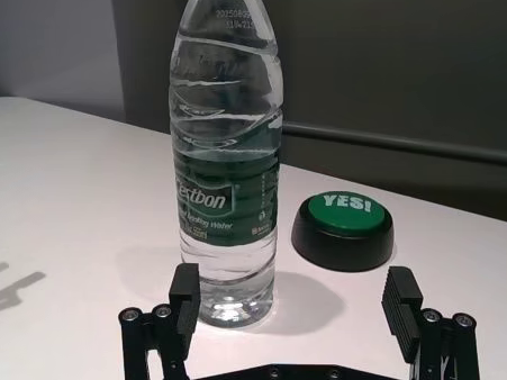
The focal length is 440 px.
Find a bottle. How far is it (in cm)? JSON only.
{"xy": [227, 80], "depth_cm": 21.3}
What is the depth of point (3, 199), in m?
0.443
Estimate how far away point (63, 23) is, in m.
0.636
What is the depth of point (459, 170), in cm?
92.4
